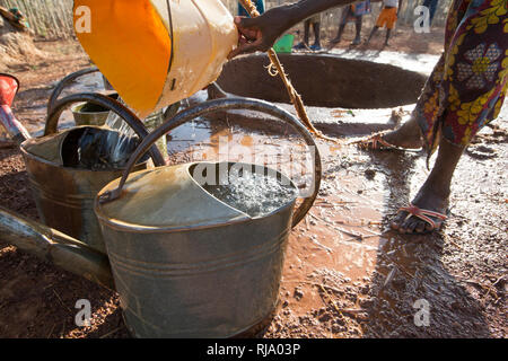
What is the distance between the camera and the galvanized watering can handle at x=226, y=107 in inches? A rough figure will do. Spell it out. -> Twenty-nine inches.
